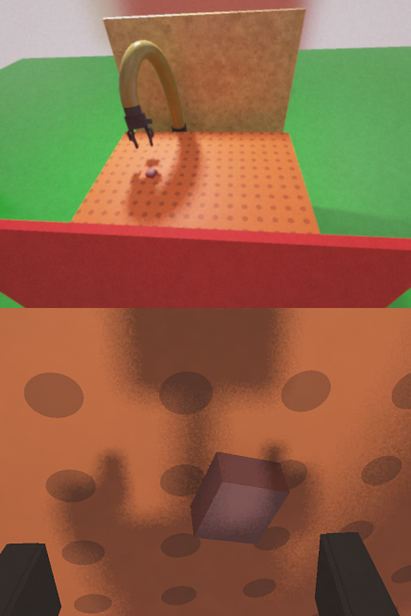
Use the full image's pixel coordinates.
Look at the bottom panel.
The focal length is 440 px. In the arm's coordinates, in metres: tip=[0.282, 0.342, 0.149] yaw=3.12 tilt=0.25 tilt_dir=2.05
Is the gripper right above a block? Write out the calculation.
Block: at (238, 498)
Going straight down, the gripper lands at: (167, 354)
Error right in the picture ≈ 0.027 m
Error up in the picture ≈ -0.072 m
Picture right, in the arm's axes = (cos(yaw), sin(yaw)) = (cos(3.12), sin(3.12)) = (-1.000, 0.022)
Picture up, in the arm's axes = (-sin(yaw), cos(yaw)) = (-0.022, -1.000)
Move = error right × picture right + error up × picture up = 0.027 × (-1.000, 0.022) + (-0.072) × (-0.022, -1.000) = (-0.025, 0.073) m
New position = tip + move = (0.282, 0.342) + (-0.025, 0.073) = (0.257, 0.415) m
Length of the move = √((-0.025)² + 0.073²) = 0.077 m
Lined up (within 0.02 m)? 0.077 ≥ 0.02, so no
